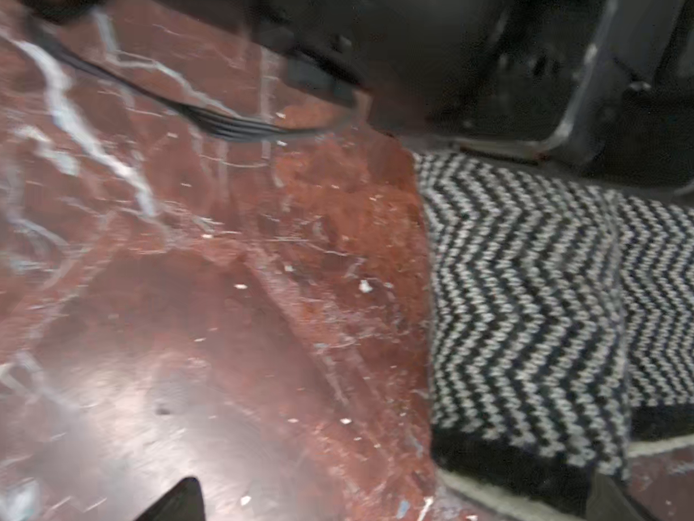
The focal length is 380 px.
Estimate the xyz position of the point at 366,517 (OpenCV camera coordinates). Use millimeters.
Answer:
(11, 120, 186)

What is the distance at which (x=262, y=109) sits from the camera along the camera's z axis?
22.3 cm

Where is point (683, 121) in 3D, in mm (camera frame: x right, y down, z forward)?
(69, -26, 71)

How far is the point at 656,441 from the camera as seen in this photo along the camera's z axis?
16.3cm

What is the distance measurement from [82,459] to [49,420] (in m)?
0.023

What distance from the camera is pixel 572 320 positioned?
13.8 cm

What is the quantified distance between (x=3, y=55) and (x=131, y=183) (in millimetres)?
93

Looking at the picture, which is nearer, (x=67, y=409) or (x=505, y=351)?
(x=505, y=351)

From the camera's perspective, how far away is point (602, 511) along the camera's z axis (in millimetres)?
80

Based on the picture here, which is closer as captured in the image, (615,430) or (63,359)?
(615,430)

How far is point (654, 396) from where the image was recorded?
0.548 ft

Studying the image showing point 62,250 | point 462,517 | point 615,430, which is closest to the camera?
point 615,430

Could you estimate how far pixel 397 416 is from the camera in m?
0.194

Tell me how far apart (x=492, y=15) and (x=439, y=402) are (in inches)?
4.97

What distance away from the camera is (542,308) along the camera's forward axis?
0.142 m

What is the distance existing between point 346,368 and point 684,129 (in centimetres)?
16.4

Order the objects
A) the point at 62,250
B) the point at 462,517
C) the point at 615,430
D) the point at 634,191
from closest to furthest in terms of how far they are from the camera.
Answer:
the point at 634,191, the point at 615,430, the point at 462,517, the point at 62,250

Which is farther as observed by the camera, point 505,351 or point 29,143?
point 29,143

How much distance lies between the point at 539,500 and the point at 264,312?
0.145 m

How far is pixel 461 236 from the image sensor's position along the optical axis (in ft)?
0.546

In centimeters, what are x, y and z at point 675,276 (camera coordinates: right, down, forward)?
(17.4, 0.8, 18.1)

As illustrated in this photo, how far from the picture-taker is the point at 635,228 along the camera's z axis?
0.186 m

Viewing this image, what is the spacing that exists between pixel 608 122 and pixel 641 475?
205mm
